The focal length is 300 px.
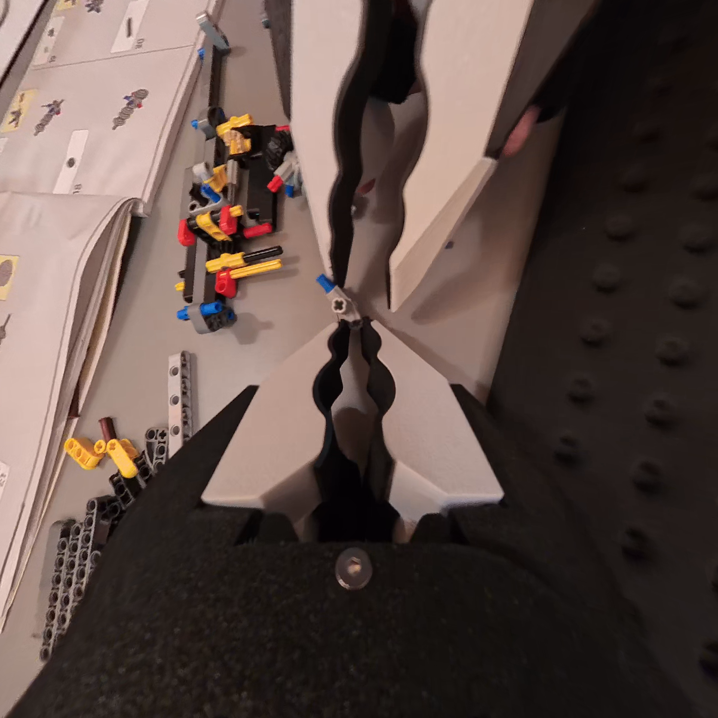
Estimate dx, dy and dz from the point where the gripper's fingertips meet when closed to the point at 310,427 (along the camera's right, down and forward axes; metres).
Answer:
(-0.013, 0.033, -0.072)

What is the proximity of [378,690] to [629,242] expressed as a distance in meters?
0.151

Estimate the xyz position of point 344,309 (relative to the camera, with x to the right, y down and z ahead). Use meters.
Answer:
(-0.007, -0.023, 0.139)

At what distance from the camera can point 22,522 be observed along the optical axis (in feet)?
0.562

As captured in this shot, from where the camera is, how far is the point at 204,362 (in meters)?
0.171

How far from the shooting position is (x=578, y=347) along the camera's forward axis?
11.0 centimetres

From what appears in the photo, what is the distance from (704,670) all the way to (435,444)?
0.103 meters

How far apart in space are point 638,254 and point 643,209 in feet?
0.061

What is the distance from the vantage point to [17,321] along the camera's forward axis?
198 mm

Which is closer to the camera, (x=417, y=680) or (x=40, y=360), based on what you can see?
(x=417, y=680)

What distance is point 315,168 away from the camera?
0.366 ft

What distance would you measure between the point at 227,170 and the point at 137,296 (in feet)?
0.320

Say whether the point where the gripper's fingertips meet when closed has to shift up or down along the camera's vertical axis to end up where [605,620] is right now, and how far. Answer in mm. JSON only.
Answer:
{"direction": "down", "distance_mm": 55}

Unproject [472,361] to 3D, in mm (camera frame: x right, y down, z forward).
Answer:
(52, 1, 138)

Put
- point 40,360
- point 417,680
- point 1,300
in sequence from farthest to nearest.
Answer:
point 1,300 → point 40,360 → point 417,680

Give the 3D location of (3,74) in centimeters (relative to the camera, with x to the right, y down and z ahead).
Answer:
(-34.2, -27.4, 29.0)

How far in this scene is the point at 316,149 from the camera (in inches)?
4.26

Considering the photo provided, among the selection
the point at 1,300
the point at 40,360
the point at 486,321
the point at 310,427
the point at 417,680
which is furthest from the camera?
the point at 1,300

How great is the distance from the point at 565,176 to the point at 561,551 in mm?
145

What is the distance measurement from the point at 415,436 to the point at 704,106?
172 millimetres

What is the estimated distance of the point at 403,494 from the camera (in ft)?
0.228

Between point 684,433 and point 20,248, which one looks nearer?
point 684,433

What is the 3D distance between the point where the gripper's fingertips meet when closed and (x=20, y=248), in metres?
0.254

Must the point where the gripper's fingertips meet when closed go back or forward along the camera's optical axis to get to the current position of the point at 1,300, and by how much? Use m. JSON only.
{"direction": "forward", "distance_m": 0.056}

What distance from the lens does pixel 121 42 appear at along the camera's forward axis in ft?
0.813

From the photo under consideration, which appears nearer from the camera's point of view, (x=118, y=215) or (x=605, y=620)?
(x=605, y=620)

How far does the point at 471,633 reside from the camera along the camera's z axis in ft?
0.141
